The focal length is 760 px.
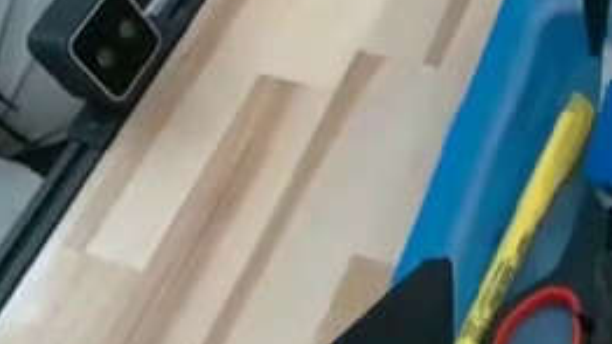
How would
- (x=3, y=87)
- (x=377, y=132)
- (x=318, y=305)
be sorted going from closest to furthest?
(x=318, y=305), (x=377, y=132), (x=3, y=87)

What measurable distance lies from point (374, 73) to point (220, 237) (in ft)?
0.347

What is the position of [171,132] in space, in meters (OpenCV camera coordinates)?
(-0.063, -0.019, 0.386)

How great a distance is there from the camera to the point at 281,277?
326 millimetres

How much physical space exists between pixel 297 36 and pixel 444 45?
78 mm

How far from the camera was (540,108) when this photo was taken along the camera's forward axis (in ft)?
1.074

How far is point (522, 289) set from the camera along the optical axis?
28.7 cm

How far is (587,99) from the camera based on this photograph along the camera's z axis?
12.45 inches

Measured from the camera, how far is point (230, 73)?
0.395m

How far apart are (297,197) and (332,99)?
0.176ft

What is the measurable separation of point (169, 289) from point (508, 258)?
0.480 feet

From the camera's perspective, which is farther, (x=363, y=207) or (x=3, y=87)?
(x=3, y=87)

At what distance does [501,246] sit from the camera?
290 mm

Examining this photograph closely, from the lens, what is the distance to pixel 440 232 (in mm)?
296

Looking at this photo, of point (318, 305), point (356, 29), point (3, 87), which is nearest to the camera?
point (318, 305)

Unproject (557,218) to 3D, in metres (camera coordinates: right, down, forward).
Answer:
(0.102, 0.019, 0.297)

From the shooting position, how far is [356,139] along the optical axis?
1.152 feet

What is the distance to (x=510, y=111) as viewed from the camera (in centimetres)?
32.8

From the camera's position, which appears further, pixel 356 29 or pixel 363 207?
pixel 356 29

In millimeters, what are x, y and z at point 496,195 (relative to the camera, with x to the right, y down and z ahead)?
(80, 10, 311)

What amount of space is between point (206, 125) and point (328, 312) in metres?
0.120

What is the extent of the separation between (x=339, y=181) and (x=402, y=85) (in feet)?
0.187
